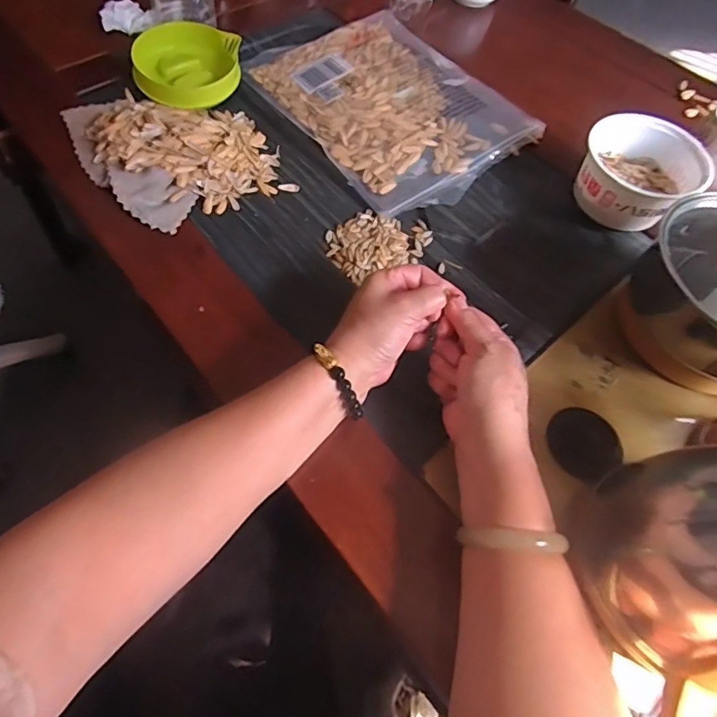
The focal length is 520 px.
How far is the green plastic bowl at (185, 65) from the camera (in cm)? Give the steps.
Edge pixels: (131, 66), (240, 66)
True size ≈ 13.1 cm
Apparent size = 240 − 131 = 109 px
Distance = focal length × true size / apparent size = 520 × 13.1 / 109 = 62.5 cm
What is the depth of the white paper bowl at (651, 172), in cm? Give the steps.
Edge pixels: (575, 177), (714, 177)
True size ≈ 14.4 cm
Apparent size = 714 − 575 = 139 px
Distance = focal length × true size / apparent size = 520 × 14.4 / 139 = 53.9 cm
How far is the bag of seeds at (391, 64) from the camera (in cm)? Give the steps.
Edge pixels: (299, 45), (454, 203)
True size ≈ 26.7 cm
Apparent size = √((454 − 299)² + (203 − 45)²) = 221 px
Distance = focal length × true size / apparent size = 520 × 26.7 / 221 = 62.8 cm
